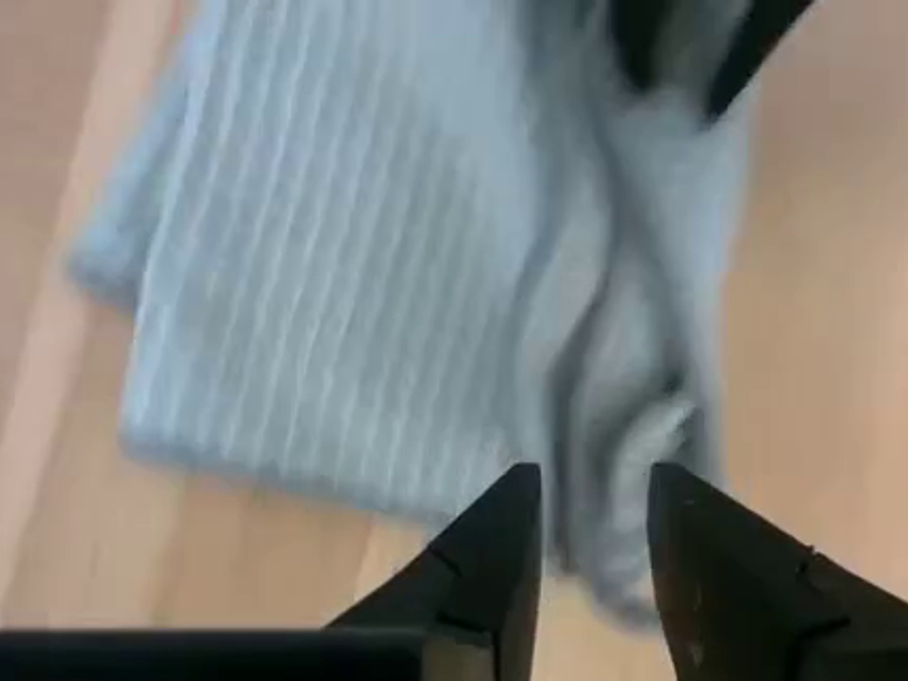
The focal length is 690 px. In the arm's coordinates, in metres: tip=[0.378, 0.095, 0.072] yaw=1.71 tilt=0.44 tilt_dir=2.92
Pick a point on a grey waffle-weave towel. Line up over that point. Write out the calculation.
Grey waffle-weave towel: at (412, 225)
Going straight down, the gripper lands at: (520, 476)
Offset right in the picture ≈ -0.030 m
Offset up in the picture ≈ 0.068 m
Picture right, in the arm's axes = (cos(yaw), sin(yaw)) = (cos(1.71), sin(1.71)) = (-0.139, 0.990)
Picture up, in the arm's axes = (-sin(yaw), cos(yaw)) = (-0.990, -0.139)
Move = offset right · picture right + offset up · picture up = -0.030 · (-0.139, 0.990) + 0.068 · (-0.990, -0.139) = (-0.063, -0.039) m
Target = tip + move = (0.378, 0.095) + (-0.063, -0.039) = (0.315, 0.056) m
Length of the move = √((-0.063)² + (-0.039)²) = 0.074 m
Already lined up (within 0.02 m)? 0.074 ≥ 0.02, so no
